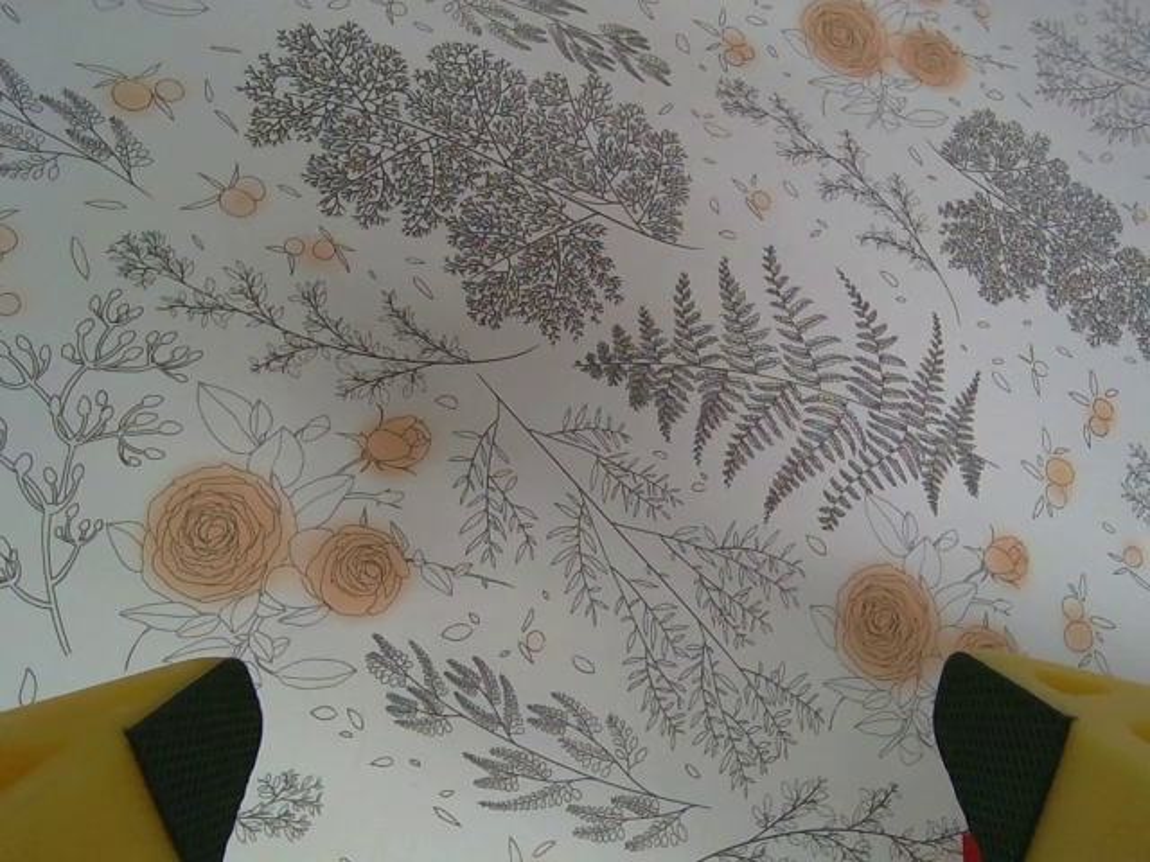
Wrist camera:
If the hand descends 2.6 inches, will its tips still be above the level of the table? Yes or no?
Yes.
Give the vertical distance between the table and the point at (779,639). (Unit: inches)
Approx. 0.0 inches.
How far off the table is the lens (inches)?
Approx. 8.6 inches.
